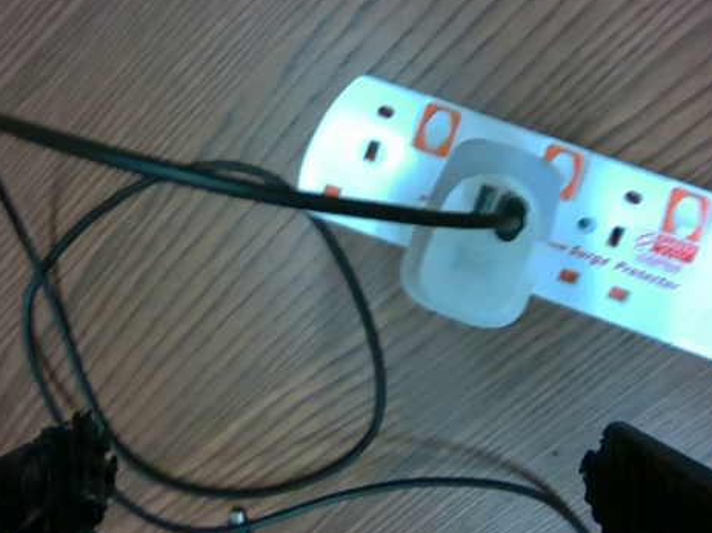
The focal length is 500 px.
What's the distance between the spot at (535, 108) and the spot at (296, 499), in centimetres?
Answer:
23.9cm
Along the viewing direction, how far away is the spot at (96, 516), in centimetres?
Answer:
9.0cm
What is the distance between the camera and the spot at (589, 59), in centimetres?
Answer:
21.7cm
